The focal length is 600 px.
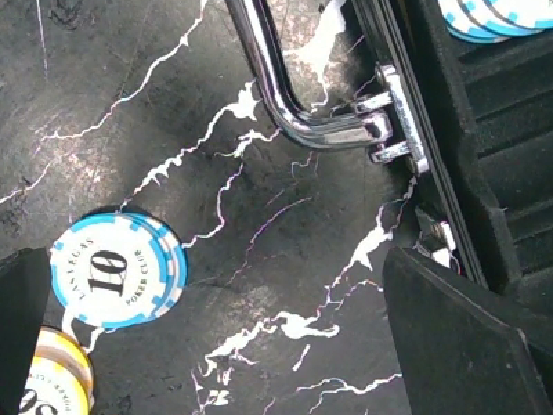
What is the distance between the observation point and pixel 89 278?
0.20 metres

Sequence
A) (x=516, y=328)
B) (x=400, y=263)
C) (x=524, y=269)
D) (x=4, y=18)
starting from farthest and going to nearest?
(x=524, y=269), (x=4, y=18), (x=400, y=263), (x=516, y=328)

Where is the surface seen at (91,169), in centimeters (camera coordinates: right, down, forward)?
(-6.4, -1.3, 20.1)

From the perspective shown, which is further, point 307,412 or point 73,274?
point 307,412

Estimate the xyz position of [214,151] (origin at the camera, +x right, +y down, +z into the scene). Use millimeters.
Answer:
(-21, -19, 203)

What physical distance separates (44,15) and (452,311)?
156 mm

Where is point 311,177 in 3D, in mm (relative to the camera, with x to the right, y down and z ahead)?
(12, -10, 208)

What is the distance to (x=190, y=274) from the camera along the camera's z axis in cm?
21.2

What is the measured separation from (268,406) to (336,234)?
0.229ft

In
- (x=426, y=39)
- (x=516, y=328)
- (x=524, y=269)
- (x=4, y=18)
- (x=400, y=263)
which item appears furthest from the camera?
(x=524, y=269)

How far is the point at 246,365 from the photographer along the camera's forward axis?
22.2 cm

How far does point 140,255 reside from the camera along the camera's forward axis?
199mm

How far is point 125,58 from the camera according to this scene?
0.19 m

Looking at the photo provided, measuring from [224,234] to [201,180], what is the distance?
0.82 inches

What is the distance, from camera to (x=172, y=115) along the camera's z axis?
0.654 feet

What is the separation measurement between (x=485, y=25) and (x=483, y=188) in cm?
5.1

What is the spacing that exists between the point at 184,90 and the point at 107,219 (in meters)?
0.05

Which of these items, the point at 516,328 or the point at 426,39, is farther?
the point at 426,39

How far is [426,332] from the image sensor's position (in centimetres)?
12.2

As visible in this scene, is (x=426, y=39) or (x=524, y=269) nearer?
(x=426, y=39)

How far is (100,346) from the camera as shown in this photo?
0.22 meters

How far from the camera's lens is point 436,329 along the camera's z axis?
0.12 m
